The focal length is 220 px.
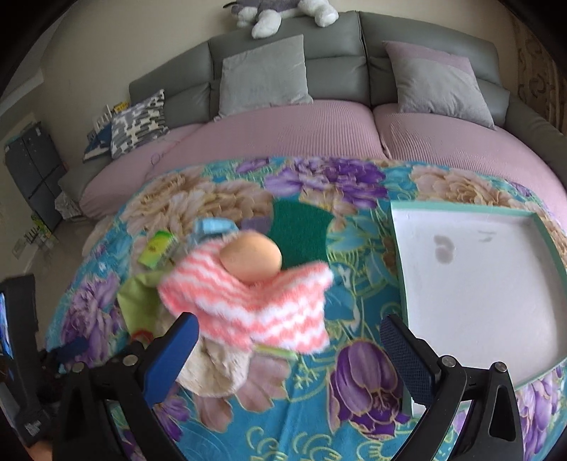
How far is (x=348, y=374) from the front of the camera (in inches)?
6.49

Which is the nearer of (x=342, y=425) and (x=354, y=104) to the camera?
(x=342, y=425)

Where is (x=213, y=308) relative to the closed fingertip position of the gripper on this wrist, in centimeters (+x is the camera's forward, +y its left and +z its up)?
(0.8, 5.1, -0.2)

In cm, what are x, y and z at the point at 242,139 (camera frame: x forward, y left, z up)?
(53.0, 12.1, 30.0)

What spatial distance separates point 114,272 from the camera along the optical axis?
29.6 centimetres

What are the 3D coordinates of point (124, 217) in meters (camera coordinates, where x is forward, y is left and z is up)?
(0.395, 0.375, 0.076)

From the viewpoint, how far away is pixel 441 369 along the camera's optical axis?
0.057 metres

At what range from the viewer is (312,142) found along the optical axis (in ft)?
1.484

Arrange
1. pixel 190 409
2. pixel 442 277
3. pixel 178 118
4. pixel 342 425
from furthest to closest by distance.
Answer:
pixel 178 118, pixel 442 277, pixel 190 409, pixel 342 425

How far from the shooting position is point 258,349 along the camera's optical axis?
0.577ft

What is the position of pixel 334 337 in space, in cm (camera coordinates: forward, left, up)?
(18.8, -4.4, -8.1)

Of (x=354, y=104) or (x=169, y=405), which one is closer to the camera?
(x=169, y=405)

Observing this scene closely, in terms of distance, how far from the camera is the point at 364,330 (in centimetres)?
18.6

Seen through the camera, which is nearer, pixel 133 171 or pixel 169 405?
pixel 169 405

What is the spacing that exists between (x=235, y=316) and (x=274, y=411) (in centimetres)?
10.0

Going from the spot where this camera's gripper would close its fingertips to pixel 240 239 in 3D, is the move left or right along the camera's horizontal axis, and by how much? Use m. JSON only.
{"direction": "left", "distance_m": 0.038}

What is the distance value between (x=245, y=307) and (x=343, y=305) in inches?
4.10

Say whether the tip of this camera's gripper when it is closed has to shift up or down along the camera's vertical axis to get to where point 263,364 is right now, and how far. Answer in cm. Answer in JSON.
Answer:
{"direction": "down", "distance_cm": 7.0}

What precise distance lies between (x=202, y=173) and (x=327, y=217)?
333 mm

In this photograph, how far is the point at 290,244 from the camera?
21.3 cm

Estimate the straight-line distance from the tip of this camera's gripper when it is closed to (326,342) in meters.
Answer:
0.074

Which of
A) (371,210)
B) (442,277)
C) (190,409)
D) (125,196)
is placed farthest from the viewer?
(125,196)

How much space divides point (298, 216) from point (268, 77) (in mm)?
763

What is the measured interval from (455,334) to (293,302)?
0.166 m

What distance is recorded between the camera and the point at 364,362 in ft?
0.550

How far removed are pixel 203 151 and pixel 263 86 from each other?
0.398m

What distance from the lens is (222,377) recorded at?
0.163 m
